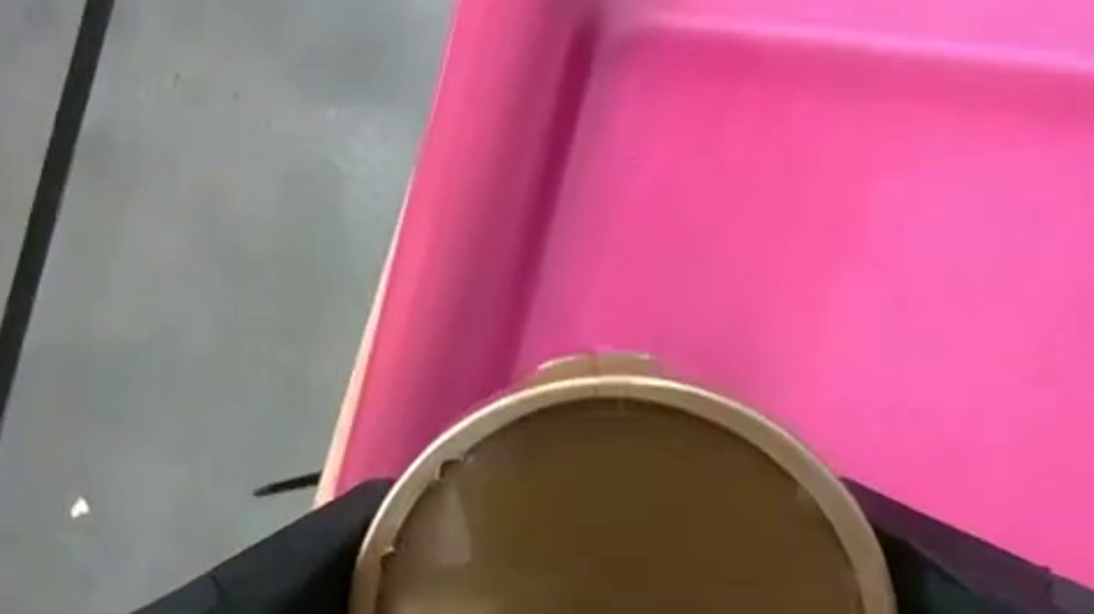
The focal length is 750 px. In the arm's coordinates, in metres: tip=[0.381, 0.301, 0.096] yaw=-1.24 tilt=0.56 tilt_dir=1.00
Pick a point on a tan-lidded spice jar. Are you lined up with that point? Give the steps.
Tan-lidded spice jar: at (622, 589)
Where the gripper would land: (612, 517)
Error right in the picture ≈ 0.008 m
Error up in the picture ≈ -0.006 m
Picture right, in the arm's axes = (cos(yaw), sin(yaw)) = (cos(-1.24), sin(-1.24)) = (0.325, -0.946)
Picture up, in the arm's axes = (-sin(yaw), cos(yaw)) = (0.946, 0.325)
Move = error right × picture right + error up × picture up = 0.008 × (0.325, -0.946) + (-0.006) × (0.946, 0.325) = (-0.003, -0.010) m
New position = tip + move = (0.381, 0.301) + (-0.003, -0.010) = (0.378, 0.291) m
Distance to move = √((-0.003)² + (-0.010)²) = 0.010 m
Lined up (within 0.02 m)? 0.010 < 0.02, so yes
